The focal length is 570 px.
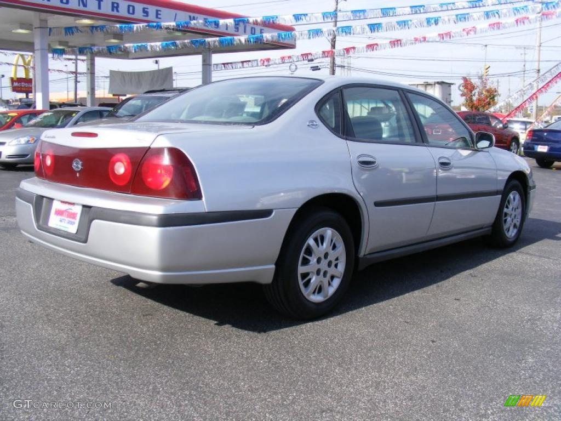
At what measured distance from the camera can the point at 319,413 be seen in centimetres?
245

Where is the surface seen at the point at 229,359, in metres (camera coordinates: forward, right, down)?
(2.93, -0.27, 0.77)

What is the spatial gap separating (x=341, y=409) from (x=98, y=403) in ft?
3.48

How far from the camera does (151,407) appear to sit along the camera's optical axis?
96.3 inches

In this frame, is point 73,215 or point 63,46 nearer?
point 73,215

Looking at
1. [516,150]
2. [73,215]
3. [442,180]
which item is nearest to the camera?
[73,215]

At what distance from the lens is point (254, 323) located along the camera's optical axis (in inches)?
136

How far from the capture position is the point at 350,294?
13.4ft

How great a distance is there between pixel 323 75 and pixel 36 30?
16.9 m

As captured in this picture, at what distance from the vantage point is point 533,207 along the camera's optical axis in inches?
326

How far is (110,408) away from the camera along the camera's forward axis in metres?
2.43

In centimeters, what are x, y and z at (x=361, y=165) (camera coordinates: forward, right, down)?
(369, 53, -29)

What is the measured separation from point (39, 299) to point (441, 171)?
119 inches

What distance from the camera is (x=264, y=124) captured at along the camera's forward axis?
11.0 feet

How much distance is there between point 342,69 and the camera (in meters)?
46.2

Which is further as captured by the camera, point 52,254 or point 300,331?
point 52,254

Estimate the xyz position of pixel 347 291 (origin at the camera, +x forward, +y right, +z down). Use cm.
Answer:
(413, 49, 59)

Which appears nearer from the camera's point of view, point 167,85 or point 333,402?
point 333,402

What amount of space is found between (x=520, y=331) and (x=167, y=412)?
2213mm

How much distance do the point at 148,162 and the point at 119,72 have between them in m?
25.7

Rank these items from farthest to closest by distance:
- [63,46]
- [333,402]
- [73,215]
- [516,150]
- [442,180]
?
1. [63,46]
2. [516,150]
3. [442,180]
4. [73,215]
5. [333,402]

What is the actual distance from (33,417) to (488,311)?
2815 millimetres

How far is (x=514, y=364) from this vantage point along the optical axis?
3.00 meters
